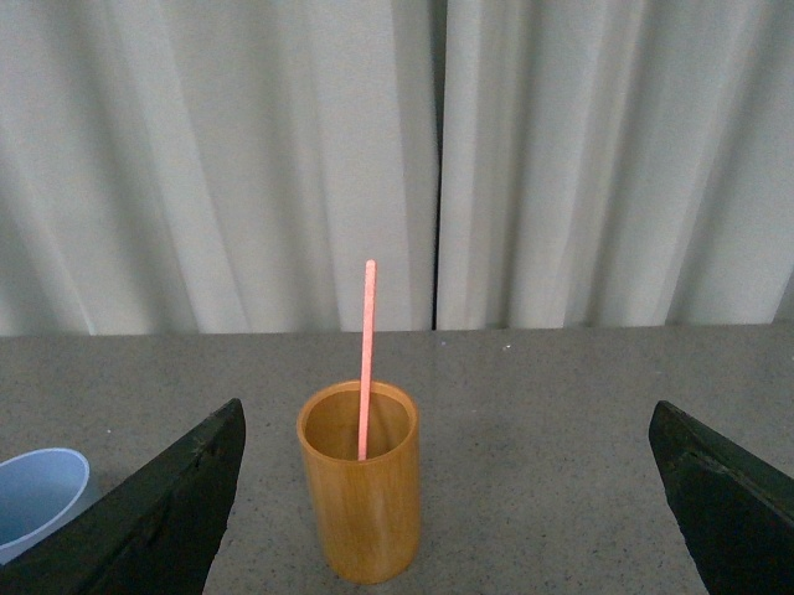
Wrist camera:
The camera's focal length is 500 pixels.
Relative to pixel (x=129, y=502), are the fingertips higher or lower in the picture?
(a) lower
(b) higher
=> b
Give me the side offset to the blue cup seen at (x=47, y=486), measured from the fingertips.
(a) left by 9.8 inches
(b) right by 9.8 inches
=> a
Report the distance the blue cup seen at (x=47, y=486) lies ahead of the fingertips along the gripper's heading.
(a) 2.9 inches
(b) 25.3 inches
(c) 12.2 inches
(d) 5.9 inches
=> d
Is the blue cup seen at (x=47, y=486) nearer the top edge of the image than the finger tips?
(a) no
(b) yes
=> a
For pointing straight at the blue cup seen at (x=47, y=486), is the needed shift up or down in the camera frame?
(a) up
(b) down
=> b
